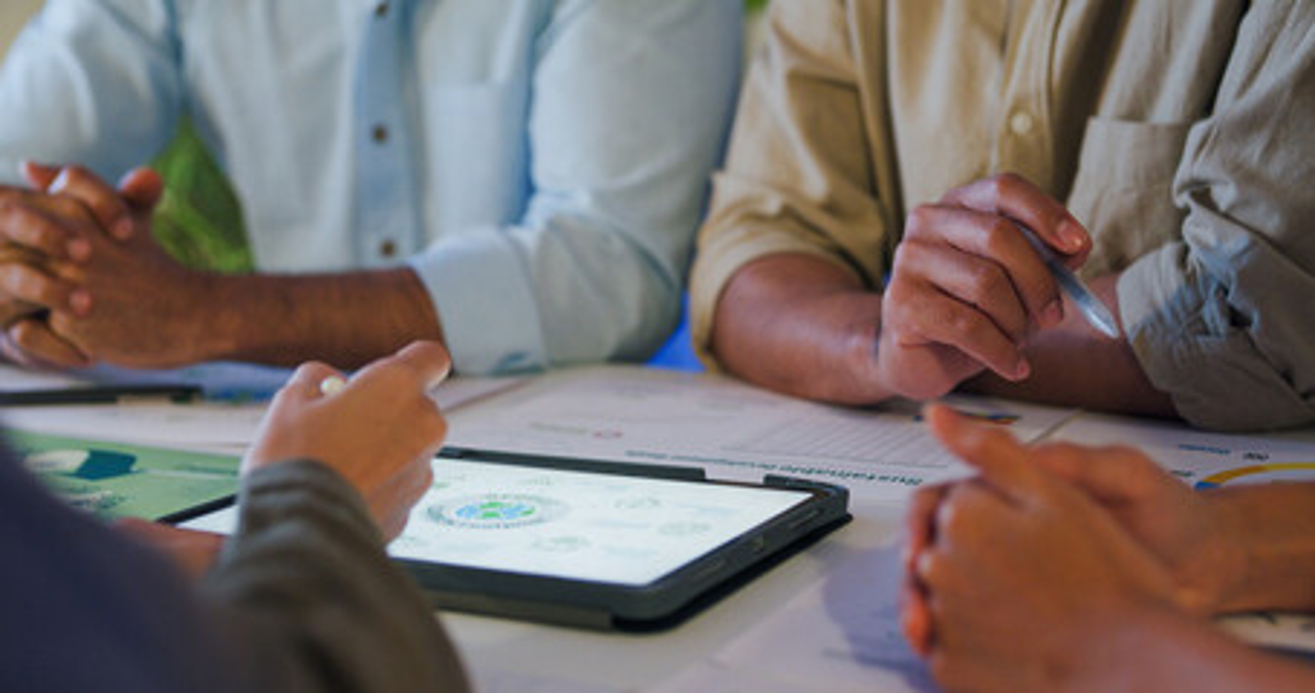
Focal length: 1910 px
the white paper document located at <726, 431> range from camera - 90.7 cm
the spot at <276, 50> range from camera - 126.4 cm
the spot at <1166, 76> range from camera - 94.2 cm
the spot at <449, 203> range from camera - 126.0 cm
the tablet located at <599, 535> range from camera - 69.1 cm
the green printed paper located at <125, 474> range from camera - 82.5 cm
